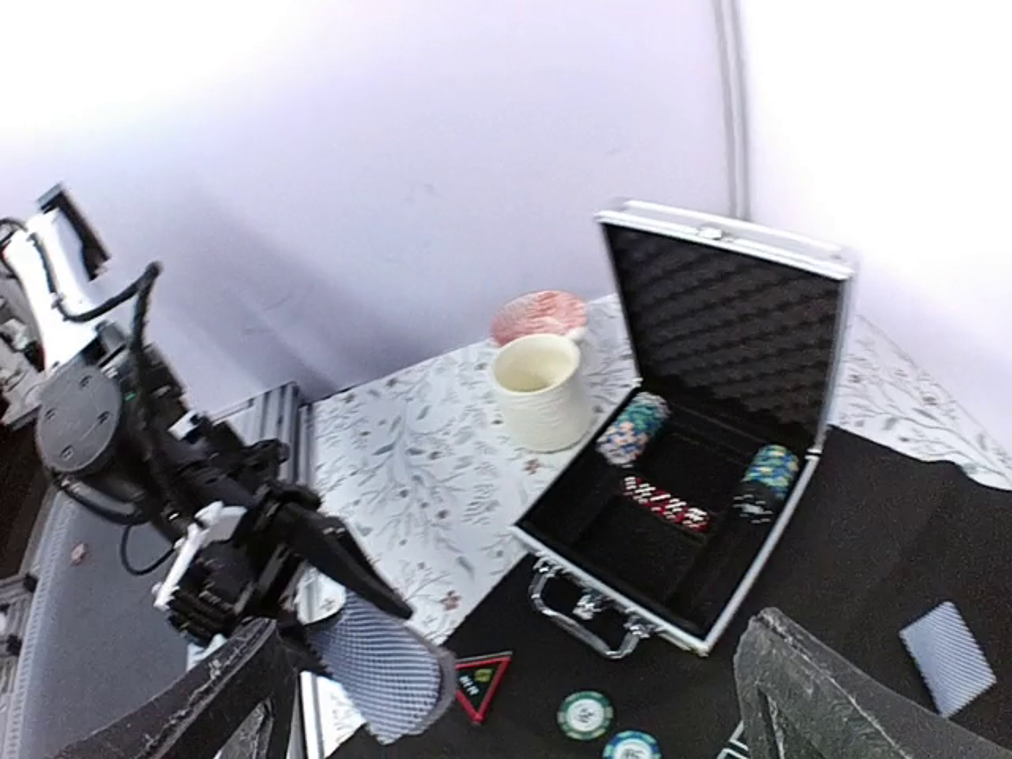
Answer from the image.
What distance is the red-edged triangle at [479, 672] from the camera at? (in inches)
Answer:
15.7
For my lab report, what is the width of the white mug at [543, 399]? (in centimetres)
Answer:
8.5
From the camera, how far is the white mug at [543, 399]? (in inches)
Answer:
20.0
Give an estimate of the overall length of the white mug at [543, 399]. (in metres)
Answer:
0.123
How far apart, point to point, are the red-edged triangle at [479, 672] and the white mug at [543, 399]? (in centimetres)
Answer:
25.4
